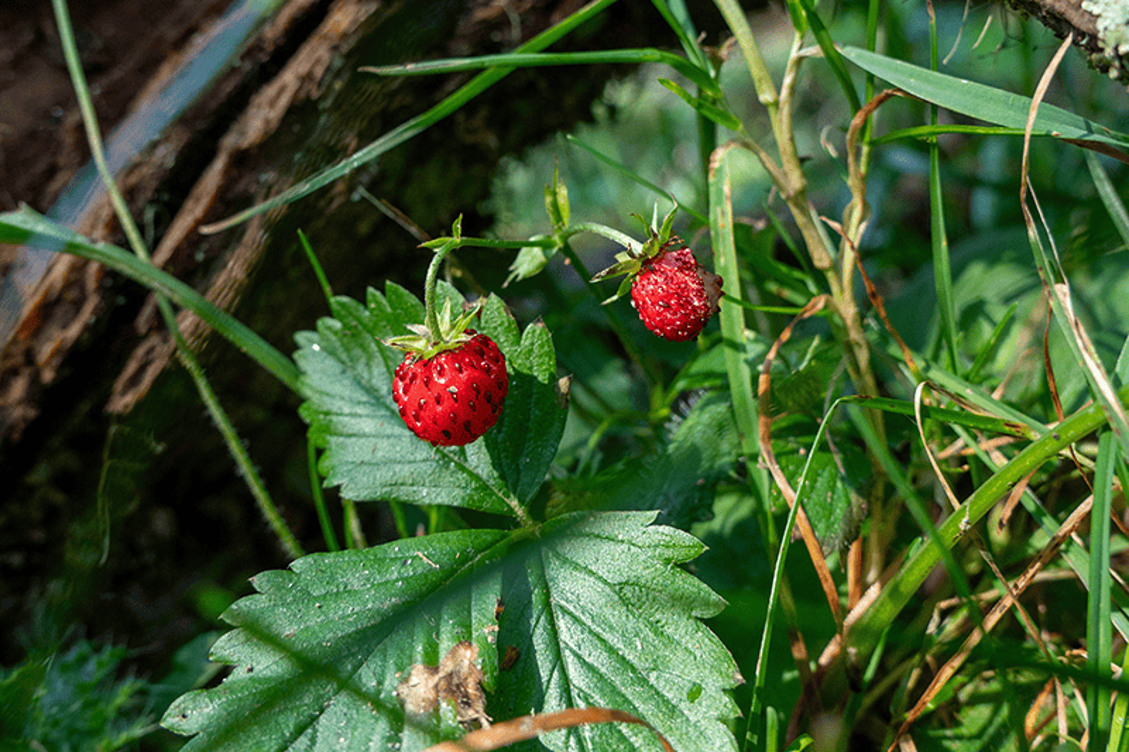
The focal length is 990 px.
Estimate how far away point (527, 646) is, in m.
0.097
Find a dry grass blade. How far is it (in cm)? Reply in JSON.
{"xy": [776, 467], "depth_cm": 10.2}
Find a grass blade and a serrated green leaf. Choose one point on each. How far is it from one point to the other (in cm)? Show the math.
Grass blade: pixel (551, 61), depth ≈ 10.6 cm
Serrated green leaf: pixel (380, 425), depth ≈ 11.4 cm
Difference in the image plane ≈ 4.4 cm
Depth difference = 11.4 − 10.6 = 0.8 cm
Straight-line distance = √(difference in the image plane² + depth difference²) = √(4.4² + 0.8²) = 4.5 cm
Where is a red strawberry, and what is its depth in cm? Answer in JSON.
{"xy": [452, 391], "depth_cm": 9.4}
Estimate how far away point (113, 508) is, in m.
0.141
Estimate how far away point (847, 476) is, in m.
0.109
